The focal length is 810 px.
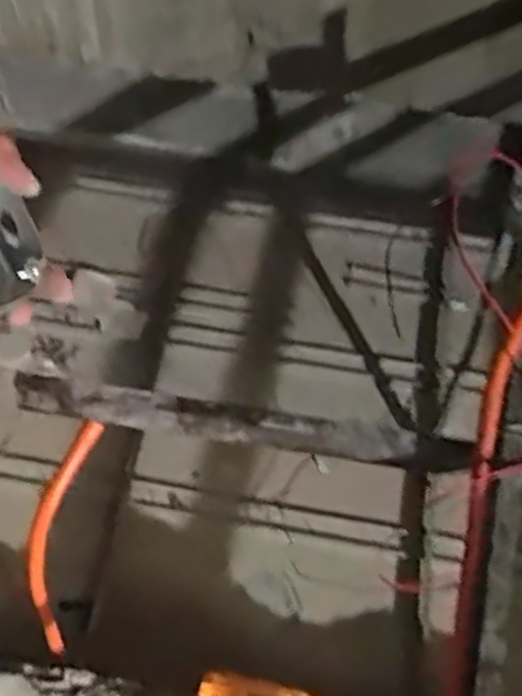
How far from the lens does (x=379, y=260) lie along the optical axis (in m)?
2.340

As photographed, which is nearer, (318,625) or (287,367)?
(318,625)

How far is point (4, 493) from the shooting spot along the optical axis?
1727mm

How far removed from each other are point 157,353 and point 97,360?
6.07 inches

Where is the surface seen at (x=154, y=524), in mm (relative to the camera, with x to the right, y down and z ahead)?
(-236, 392, 1744)

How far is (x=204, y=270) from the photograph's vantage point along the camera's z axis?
2389 millimetres

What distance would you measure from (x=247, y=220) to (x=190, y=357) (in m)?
0.535

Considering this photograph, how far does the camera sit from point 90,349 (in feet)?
6.631

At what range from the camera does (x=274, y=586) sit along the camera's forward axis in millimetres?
1680

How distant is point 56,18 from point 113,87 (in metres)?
0.426

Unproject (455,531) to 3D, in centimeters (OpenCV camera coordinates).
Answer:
(41.7, 39.8, 173.2)

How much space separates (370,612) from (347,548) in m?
0.155

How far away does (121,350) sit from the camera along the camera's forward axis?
6.552 feet

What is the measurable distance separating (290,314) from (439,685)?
103.3 cm

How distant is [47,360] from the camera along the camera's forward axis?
1976mm

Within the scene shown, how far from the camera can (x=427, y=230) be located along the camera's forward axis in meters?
2.303

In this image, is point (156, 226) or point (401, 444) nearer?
point (401, 444)

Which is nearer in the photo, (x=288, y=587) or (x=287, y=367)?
(x=288, y=587)

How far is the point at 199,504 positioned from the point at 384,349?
2.613ft

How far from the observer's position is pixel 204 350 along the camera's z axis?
6.962 ft

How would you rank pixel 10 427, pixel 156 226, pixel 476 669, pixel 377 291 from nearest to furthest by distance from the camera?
pixel 476 669 < pixel 10 427 < pixel 377 291 < pixel 156 226

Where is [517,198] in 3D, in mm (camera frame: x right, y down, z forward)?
(366, -208, 1242)

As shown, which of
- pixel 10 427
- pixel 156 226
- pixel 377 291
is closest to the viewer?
pixel 10 427
